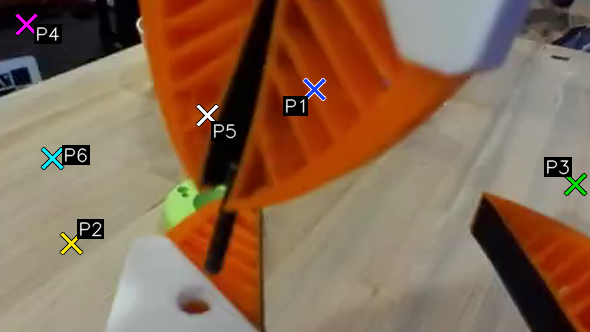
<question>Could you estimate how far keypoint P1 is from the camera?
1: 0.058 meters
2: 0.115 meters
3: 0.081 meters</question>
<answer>2: 0.115 meters</answer>
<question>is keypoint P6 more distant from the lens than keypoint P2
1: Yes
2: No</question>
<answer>1: Yes</answer>
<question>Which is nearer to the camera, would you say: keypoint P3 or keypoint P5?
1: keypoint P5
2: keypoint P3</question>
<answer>1: keypoint P5</answer>
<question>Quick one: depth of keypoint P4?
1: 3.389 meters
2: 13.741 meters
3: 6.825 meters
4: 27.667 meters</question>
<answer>1: 3.389 meters</answer>
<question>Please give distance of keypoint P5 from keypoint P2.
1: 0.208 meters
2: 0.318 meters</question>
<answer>2: 0.318 meters</answer>
